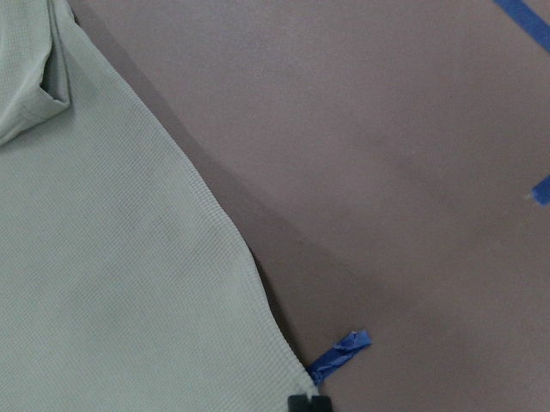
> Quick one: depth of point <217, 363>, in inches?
It's about 7.9 inches away.
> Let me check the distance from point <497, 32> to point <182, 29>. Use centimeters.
roughly 17.6 centimeters
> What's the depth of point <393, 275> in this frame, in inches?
Somewhere near 8.0 inches.
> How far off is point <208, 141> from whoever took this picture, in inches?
9.1 inches or so.
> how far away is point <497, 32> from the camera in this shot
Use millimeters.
Around 205 millimeters.
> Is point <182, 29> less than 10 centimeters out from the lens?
No
